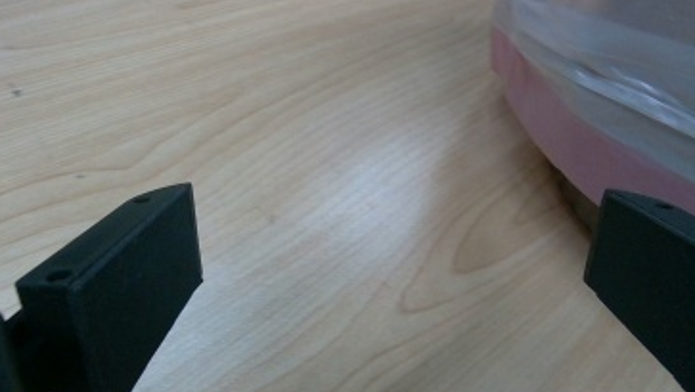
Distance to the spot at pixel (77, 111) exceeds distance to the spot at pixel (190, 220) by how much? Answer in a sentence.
It's 0.103m deeper.
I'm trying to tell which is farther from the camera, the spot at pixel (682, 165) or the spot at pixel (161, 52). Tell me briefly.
Looks like the spot at pixel (161, 52).
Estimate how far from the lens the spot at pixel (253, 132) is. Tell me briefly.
Estimated at 0.198m.
